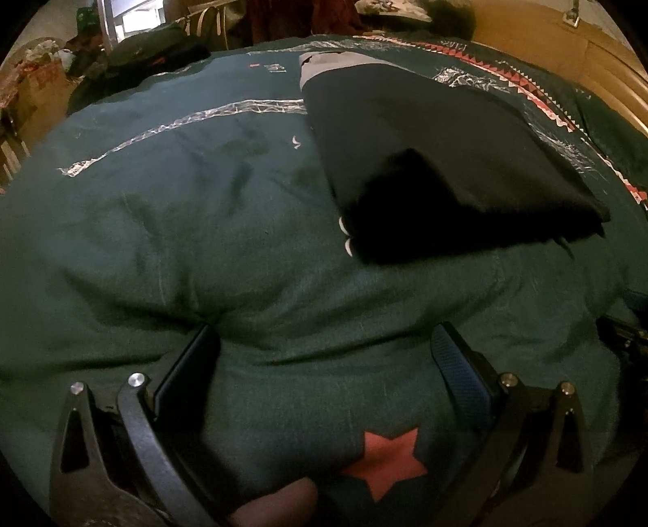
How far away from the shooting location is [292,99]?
229mm

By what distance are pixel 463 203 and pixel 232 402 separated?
124 mm

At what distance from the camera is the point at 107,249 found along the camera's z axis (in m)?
0.100

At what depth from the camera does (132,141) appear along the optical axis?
188mm

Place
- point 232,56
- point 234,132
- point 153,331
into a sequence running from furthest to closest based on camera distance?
point 232,56 → point 234,132 → point 153,331

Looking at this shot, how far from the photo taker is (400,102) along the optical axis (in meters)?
0.123

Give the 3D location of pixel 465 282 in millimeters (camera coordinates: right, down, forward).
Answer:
(66, 9, 104)

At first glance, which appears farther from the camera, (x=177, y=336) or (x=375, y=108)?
(x=375, y=108)

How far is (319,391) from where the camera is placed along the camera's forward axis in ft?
0.287

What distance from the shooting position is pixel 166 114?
0.227 metres

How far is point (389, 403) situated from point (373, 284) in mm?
50

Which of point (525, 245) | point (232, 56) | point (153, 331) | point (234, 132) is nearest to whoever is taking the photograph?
point (153, 331)

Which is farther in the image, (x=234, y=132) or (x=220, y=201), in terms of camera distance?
(x=234, y=132)

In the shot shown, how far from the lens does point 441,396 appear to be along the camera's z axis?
8.2 centimetres

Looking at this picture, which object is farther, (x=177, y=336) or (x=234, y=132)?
(x=234, y=132)

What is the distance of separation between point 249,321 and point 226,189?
77 millimetres

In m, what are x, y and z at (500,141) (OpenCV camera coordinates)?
(0.113, -0.077, 0.116)

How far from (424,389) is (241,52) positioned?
92.0 cm

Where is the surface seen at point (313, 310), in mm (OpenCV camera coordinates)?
(-4, 19, 99)

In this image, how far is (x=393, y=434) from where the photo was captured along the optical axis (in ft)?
0.240

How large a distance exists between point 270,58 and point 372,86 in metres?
0.445

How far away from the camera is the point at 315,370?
0.305 ft

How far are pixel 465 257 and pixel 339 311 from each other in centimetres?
6.8
